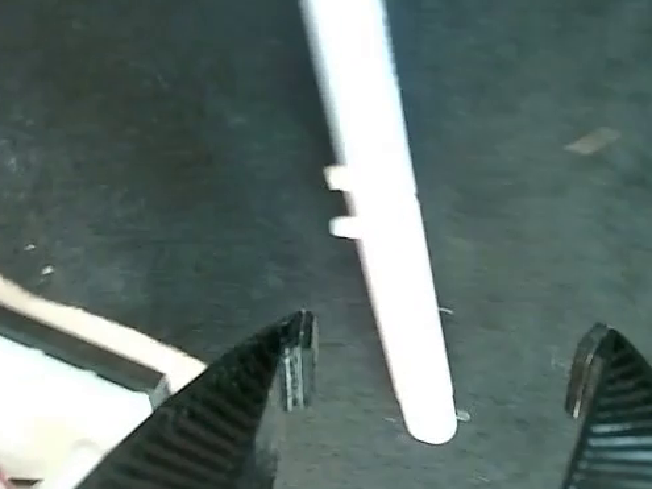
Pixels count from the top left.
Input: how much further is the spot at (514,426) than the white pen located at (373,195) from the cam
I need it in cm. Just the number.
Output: 3.6
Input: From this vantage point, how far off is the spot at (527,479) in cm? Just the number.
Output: 20.5
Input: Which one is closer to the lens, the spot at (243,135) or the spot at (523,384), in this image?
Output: spot at (243,135)
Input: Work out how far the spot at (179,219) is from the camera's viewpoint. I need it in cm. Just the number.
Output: 16.9
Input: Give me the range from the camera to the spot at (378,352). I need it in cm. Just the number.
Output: 18.5
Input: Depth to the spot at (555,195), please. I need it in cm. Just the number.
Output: 15.2
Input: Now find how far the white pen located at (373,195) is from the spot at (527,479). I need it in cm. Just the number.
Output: 11.8
